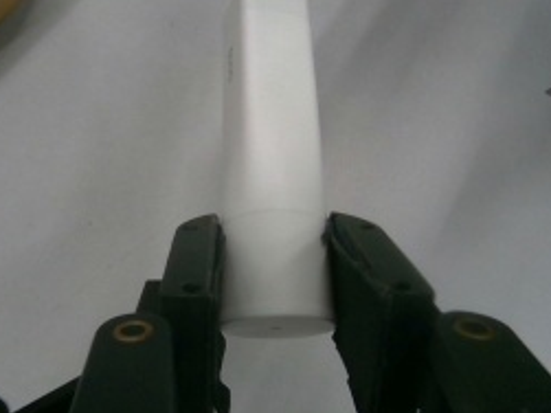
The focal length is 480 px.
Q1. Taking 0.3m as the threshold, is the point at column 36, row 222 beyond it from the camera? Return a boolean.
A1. false

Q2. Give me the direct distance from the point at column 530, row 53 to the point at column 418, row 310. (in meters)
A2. ~0.196m

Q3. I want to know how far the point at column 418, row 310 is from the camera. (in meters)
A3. ~0.071m

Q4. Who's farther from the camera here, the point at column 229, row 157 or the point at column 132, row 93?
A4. the point at column 132, row 93

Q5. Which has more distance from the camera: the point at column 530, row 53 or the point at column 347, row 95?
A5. the point at column 530, row 53

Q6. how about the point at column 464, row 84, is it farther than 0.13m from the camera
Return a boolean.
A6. true

